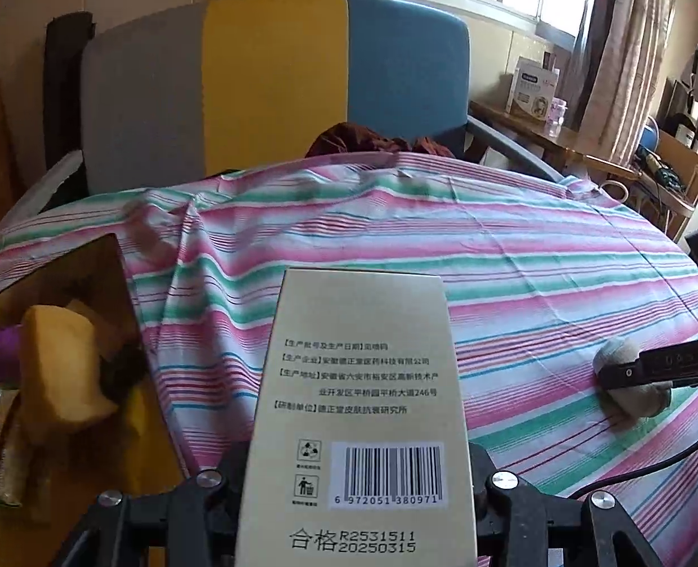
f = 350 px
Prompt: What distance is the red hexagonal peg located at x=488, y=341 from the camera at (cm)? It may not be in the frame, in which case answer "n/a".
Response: n/a

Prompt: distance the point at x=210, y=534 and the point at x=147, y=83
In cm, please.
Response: 99.1 centimeters.

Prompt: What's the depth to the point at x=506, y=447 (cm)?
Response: 18.3 centimeters.

